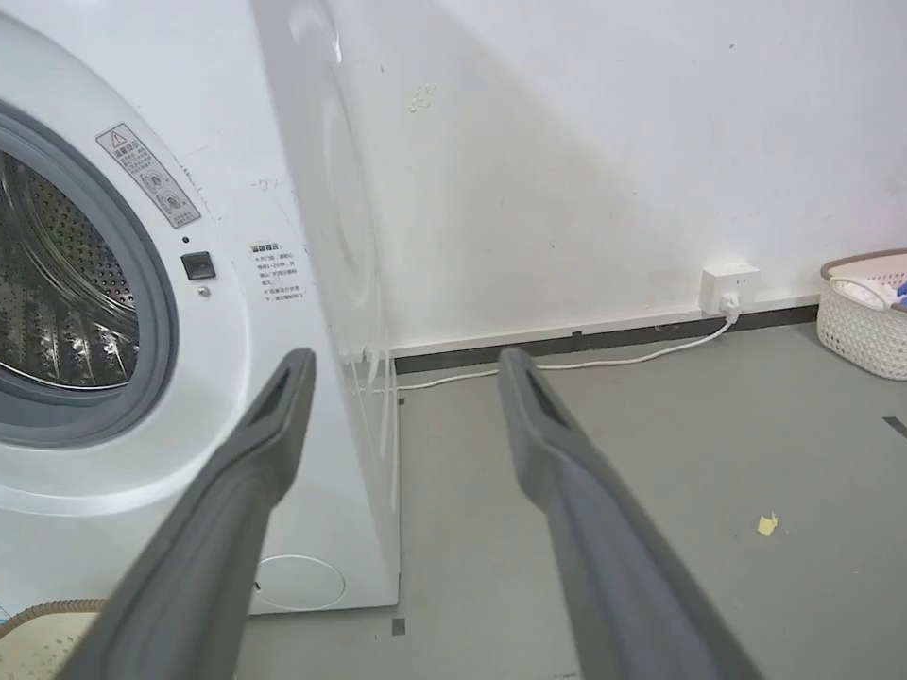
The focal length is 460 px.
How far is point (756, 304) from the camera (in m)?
0.925
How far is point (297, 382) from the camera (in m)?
0.097
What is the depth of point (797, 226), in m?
0.860
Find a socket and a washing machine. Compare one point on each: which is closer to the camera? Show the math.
Socket: pixel (730, 277), depth: about 87.9 cm
Washing machine: pixel (79, 178), depth: about 33.7 cm
Depths: 33.7 < 87.9
Closer: washing machine
